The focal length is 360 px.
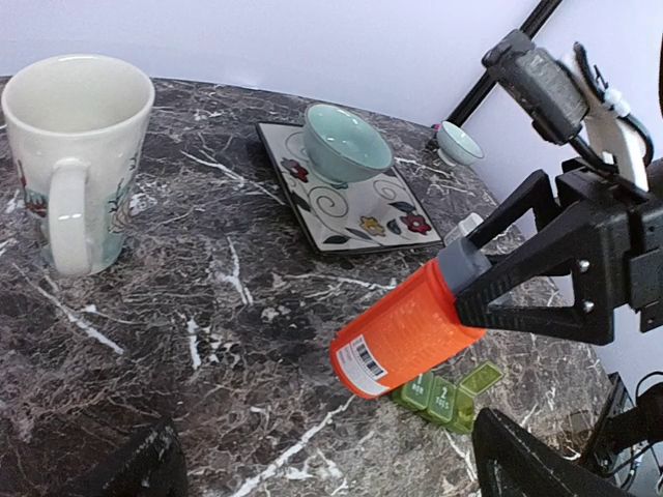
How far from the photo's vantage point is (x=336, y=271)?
0.355m

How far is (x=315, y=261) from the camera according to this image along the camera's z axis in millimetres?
352

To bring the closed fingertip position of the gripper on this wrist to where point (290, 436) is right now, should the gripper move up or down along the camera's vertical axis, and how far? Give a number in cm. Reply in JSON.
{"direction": "down", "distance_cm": 8.1}

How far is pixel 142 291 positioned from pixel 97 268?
40mm

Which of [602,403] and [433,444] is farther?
[602,403]

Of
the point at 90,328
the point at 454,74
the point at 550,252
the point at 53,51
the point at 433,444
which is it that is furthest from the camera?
the point at 454,74

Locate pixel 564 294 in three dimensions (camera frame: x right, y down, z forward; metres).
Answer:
(0.517, 0.095, 0.637)

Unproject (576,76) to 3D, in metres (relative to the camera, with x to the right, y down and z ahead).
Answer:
(0.107, -0.073, 0.111)

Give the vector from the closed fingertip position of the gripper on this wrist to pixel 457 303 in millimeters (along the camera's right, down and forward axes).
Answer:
(61, -29, 67)

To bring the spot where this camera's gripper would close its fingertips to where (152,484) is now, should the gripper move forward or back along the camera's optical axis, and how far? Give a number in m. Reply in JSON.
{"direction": "back", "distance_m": 0.019}

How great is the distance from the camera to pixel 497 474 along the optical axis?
0.077 metres

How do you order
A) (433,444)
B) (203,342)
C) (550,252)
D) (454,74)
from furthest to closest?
(454,74)
(433,444)
(203,342)
(550,252)

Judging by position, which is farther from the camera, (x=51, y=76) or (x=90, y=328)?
(x=90, y=328)

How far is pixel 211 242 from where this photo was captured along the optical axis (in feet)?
1.008

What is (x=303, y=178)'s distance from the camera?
40.6 centimetres

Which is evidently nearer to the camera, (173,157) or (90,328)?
(90,328)

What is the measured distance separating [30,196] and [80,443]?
0.152 meters

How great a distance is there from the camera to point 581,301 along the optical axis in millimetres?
127

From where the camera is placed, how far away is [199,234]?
305 mm

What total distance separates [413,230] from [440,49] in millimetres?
456

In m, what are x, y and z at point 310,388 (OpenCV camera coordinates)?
(-0.010, 0.109, 0.265)

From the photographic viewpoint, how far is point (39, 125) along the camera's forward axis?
6.14 inches

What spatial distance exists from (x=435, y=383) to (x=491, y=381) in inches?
2.29

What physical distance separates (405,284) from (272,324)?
13.5cm

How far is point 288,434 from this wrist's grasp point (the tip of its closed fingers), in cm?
16.3

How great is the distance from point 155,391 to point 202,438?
0.145 ft

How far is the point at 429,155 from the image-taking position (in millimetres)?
668
